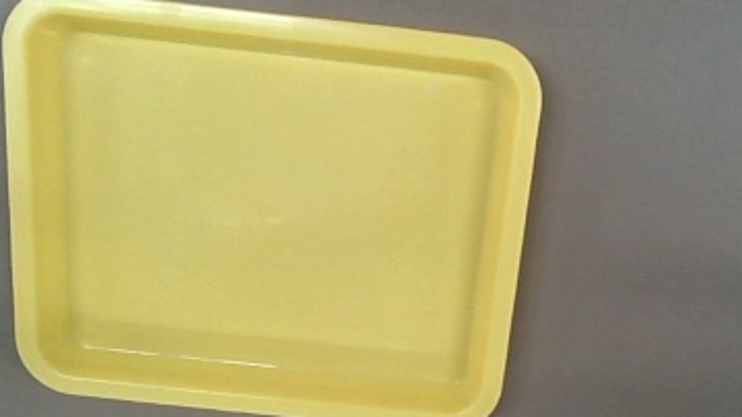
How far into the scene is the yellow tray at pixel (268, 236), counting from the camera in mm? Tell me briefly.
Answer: The range from the camera to the yellow tray at pixel (268, 236) is 546 mm.
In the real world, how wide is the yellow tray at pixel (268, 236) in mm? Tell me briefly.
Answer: The yellow tray at pixel (268, 236) is approximately 335 mm in width.
